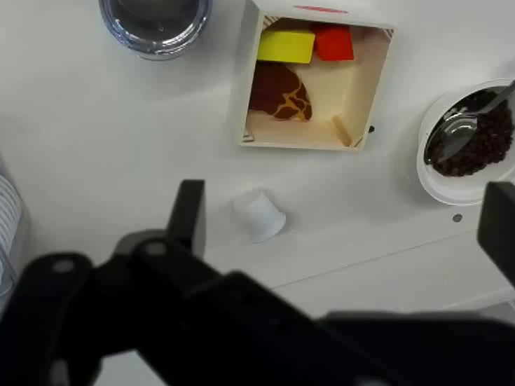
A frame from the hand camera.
What does the small white cup measure across, in mm?
=> 51
Checking: how far is the small white cup from my camera right now, in mm?
=> 582
